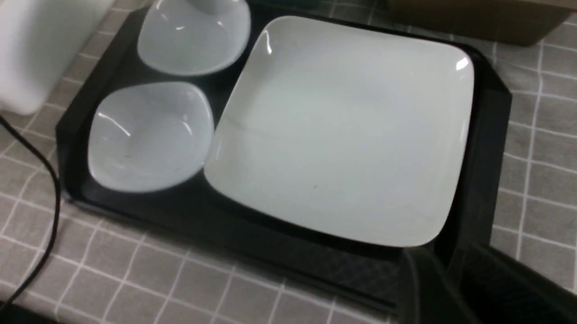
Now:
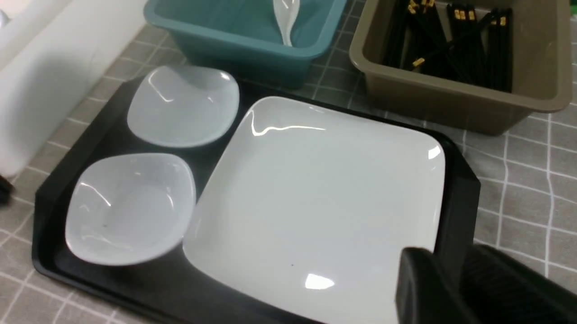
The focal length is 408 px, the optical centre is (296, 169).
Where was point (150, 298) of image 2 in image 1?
[176, 223]
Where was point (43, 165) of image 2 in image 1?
[59, 101]
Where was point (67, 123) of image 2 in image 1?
[79, 59]
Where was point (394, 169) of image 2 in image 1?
[419, 86]
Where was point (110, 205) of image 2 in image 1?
[129, 135]
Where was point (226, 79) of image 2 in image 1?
[236, 2]
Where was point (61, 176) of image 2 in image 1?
[78, 109]
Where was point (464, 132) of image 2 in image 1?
[494, 44]
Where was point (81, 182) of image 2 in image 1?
[99, 115]
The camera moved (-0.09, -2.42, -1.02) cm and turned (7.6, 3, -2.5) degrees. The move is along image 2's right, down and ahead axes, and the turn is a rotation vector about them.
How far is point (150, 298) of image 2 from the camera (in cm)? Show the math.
Same point in image 1: (176, 223)
Lens distortion: small
Without the rotation = (176, 223) rotated by (-7.6, -3, 2.5) degrees = (145, 275)
Shift in y = 275 - 298 = -23 px
Pixels from centre = 275 - 169 = 106 px
Depth = (focal length * move down - pixels from centre * move ahead) / shift = (408 * (-2.42) - 106 * (-1.02)) / (-23) = (-987.36 - (-108.12)) / (-23) = -879.24 / (-23) = 38.2 cm
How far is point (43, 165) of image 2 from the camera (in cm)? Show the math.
Same point in image 1: (59, 101)
Lens distortion: small
Without the rotation = (59, 101) rotated by (-7.6, -3, 2.5) degrees = (35, 144)
Shift in y = 144 - 165 = -21 px
Pixels from centre = 144 - 169 = -25 px
Depth = (focal length * move down - pixels from centre * move ahead) / shift = (408 * (-2.42) - (-25) * (-1.02)) / (-21) = (-987.36 - 25.5) / (-21) = -1012.86 / (-21) = 48.2 cm
